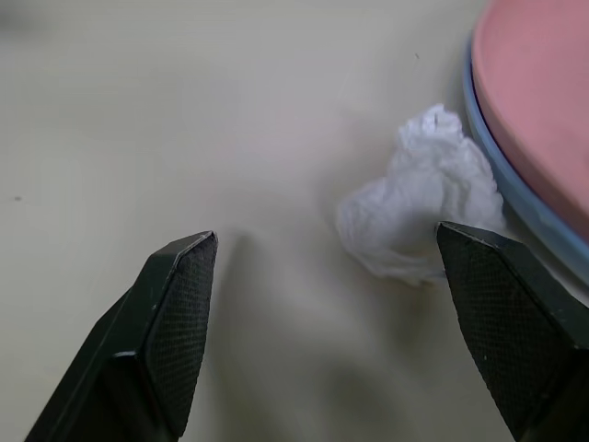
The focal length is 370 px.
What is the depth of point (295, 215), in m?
0.13
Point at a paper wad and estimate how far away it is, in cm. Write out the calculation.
Pixel: (420, 221)
Endpoints: (347, 252), (486, 159)
Size in pixels = √((486 - 347)² + (252 - 159)²) = 167 px
Real size ≈ 4.9 cm
Depth = focal length × real size / size in pixels = 370 × 4.9 / 167 = 10.9 cm
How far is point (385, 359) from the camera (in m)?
0.10
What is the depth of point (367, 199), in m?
0.11
